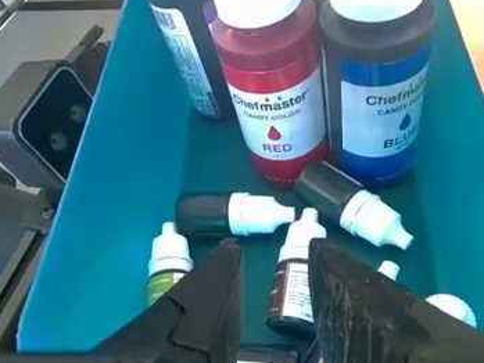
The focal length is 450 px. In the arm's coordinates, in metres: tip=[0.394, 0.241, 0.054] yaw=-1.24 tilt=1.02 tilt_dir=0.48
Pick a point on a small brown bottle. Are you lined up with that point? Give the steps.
Small brown bottle: at (290, 279)
Going straight down, the gripper lands at: (305, 328)
Gap right in the image ≈ -0.003 m
Gap up in the image ≈ 0.017 m
Image right, in the arm's axes = (cos(yaw), sin(yaw)) = (cos(-1.24), sin(-1.24)) = (0.325, -0.946)
Image up, in the arm's axes = (-sin(yaw), cos(yaw)) = (0.946, 0.325)
Move = gap right × image right + gap up × image up = -0.003 × (0.325, -0.946) + 0.017 × (0.946, 0.325) = (0.015, 0.008) m
Goal = tip + move = (0.394, 0.241) + (0.015, 0.008) = (0.409, 0.249) m
Length of the move = √(0.015² + 0.008²) = 0.017 m
Lined up (within 0.02 m)? 0.017 < 0.02, so yes
